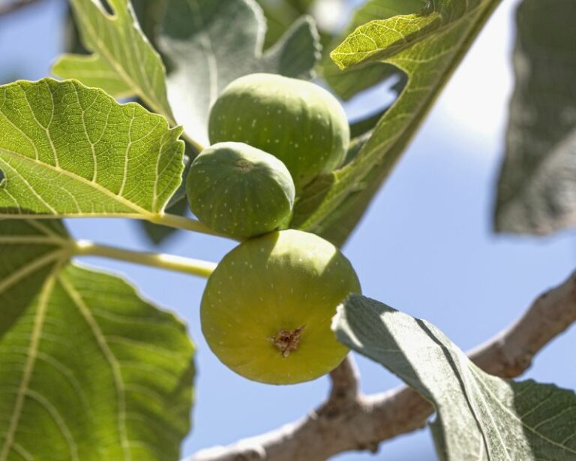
Input: I'd like to know the width of the fig fruit at (278, 306). No need to be exact.
Output: 0.04 meters
Input: please estimate depth for the fig fruit at (278, 306)
No need to be exact.
Output: 0.38 meters
